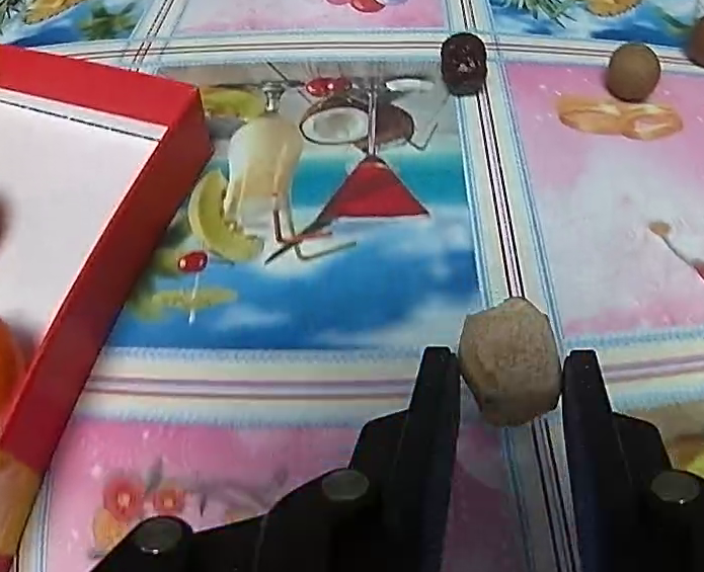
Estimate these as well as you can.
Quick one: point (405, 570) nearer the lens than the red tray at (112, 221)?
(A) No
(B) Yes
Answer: (B)
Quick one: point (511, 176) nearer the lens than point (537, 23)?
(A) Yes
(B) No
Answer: (A)
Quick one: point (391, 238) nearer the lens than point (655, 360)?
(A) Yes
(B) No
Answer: (B)
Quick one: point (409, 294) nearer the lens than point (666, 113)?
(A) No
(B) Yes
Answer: (B)
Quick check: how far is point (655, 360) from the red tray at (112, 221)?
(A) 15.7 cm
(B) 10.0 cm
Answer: (A)
